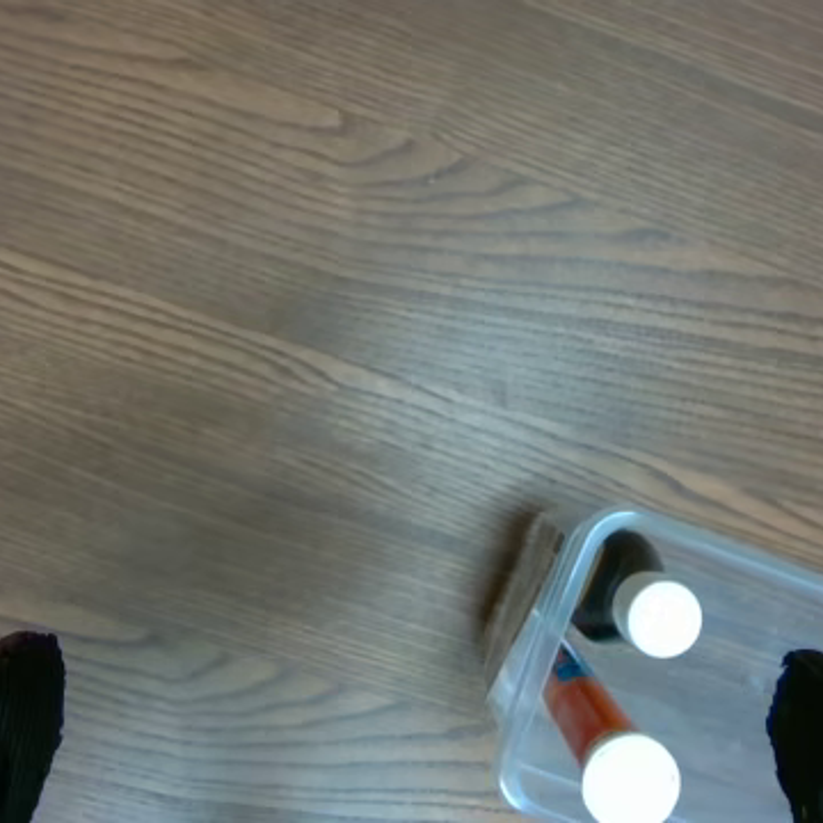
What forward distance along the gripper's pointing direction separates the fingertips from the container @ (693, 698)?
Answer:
Roughly 22.4 centimetres.
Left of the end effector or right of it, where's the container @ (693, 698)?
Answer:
Right.
